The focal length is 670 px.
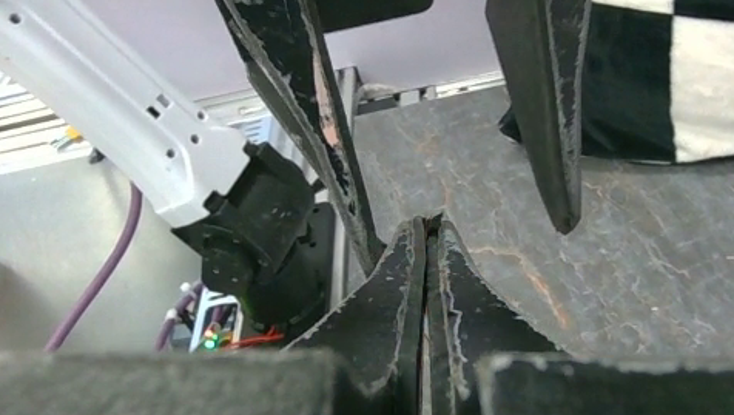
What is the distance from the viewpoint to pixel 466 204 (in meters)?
0.579

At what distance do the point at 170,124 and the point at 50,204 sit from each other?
0.387m

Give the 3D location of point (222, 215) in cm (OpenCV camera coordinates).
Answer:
(-8.9, 0.4, 43.3)

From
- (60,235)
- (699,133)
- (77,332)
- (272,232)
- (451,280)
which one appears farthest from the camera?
(60,235)

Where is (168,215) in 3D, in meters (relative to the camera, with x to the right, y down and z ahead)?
(-0.124, 0.004, 0.440)

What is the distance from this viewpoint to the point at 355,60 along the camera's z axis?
0.759 meters

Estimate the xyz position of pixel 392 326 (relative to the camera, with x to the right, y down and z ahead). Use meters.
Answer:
(0.004, 0.015, 0.089)

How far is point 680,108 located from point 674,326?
16.7 centimetres

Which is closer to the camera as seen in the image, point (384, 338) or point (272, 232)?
point (384, 338)

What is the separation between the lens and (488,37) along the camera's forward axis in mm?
715

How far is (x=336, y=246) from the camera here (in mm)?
585

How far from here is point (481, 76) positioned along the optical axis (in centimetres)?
74.4

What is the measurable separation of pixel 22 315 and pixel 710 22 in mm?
629

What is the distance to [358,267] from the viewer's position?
56.9 cm

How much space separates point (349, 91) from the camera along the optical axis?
2.407 feet

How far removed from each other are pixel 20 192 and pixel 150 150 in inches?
17.15

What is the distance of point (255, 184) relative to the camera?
45.5cm

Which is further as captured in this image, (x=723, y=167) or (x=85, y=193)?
(x=85, y=193)

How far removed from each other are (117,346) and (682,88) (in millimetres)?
500

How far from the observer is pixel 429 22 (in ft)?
2.335

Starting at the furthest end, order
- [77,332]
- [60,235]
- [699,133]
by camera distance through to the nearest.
[60,235], [77,332], [699,133]

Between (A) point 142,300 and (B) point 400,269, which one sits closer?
(B) point 400,269

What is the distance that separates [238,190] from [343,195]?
0.299 m
